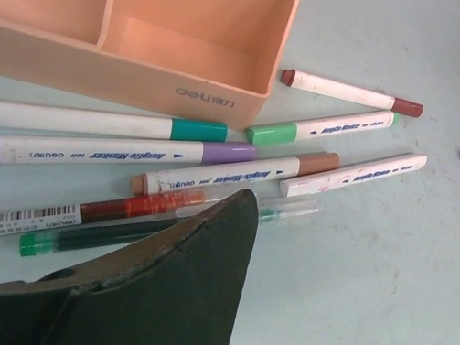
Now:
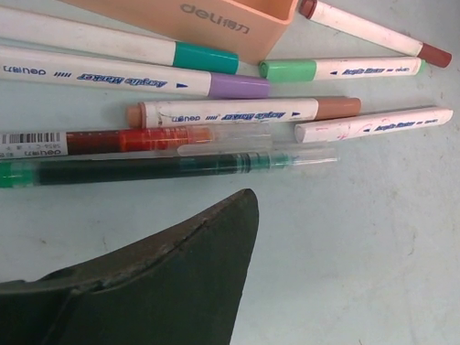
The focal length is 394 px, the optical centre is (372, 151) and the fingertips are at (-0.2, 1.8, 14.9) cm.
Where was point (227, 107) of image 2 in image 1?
[217, 171]
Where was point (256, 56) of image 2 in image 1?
[243, 124]
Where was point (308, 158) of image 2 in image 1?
[292, 211]
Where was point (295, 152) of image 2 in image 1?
[280, 206]
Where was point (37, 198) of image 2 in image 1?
[55, 263]
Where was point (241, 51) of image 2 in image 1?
[229, 121]
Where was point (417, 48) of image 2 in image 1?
[390, 103]
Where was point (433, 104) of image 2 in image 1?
[408, 152]
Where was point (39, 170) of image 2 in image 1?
[58, 239]
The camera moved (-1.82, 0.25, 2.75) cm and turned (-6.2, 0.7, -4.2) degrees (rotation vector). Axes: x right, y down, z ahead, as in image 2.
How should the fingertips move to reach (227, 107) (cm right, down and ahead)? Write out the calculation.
In image 1: (217, 171)
Lens distortion: small
With the camera's turn undone = (217, 171) rotated by (6.2, -0.7, 4.2) degrees = (212, 117)
Disparity in x = 212 - 227 = -15 px
Pixels from centre = 212 - 372 = -160 px
Depth = (focal length · move right - pixels from centre · move ahead) / disparity = (394 · (-1.82) - (-160) · 2.75) / (-15) = (-717.08 - (-440)) / (-15) = -277.08 / (-15) = 18.5 cm
Right of the camera = (x - centre x) · depth / focal length = (227 - 372) · 18.5 / 394 = -6.8 cm
Down from the camera = (y - centre y) · depth / focal length = (107 - 151) · 18.5 / 394 = -2.1 cm
From the fingertips = (right, down, depth) - fingertips = (-6.8, -2.1, 18.5) - (-0.2, 1.8, 14.9) = (-6.6, -3.9, 3.6) cm
Between the fingers? no
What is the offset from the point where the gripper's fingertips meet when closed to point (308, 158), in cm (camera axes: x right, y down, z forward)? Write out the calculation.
In image 1: (292, 211)
Lens distortion: small
With the camera's turn undone = (292, 211) rotated by (6.2, -0.7, 4.2) degrees = (285, 162)
Disparity in x = 285 - 308 = -23 px
Pixels from centre = 285 - 372 = -87 px
Depth = (focal length · move right - pixels from centre · move ahead) / disparity = (394 · (-1.82) - (-87) · 2.75) / (-23) = (-717.08 - (-239.25)) / (-23) = -477.83 / (-23) = 20.8 cm
Right of the camera = (x - centre x) · depth / focal length = (308 - 372) · 20.8 / 394 = -3.4 cm
Down from the camera = (y - centre y) · depth / focal length = (158 - 151) · 20.8 / 394 = 0.4 cm
From the fingertips = (right, down, depth) - fingertips = (-3.4, 0.4, 20.8) - (-0.2, 1.8, 14.9) = (-3.2, -1.4, 5.9) cm
Between the fingers? no
